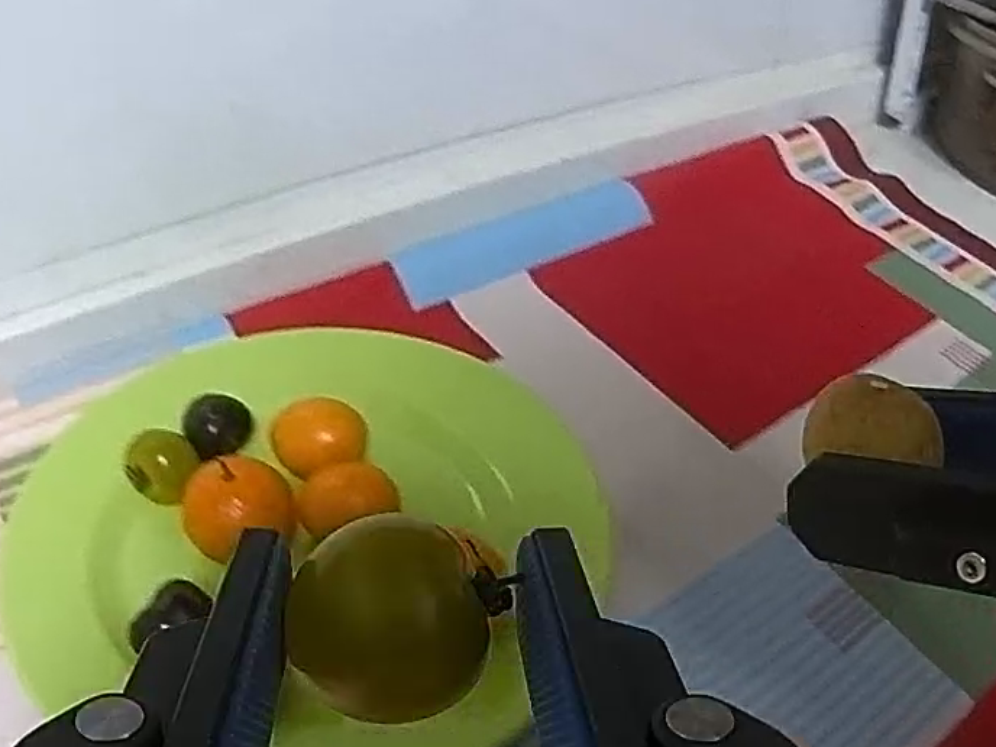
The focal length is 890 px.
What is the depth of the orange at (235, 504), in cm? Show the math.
True size ≈ 3.9 cm
Edges: (182, 524), (288, 485)
Apparent size = √((288 − 182)² + (524 − 485)²) = 113 px
Distance = focal length × true size / apparent size = 890 × 3.9 / 113 = 30.7 cm
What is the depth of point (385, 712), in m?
0.107
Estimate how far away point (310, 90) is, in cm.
39.4
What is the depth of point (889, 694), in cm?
25.1
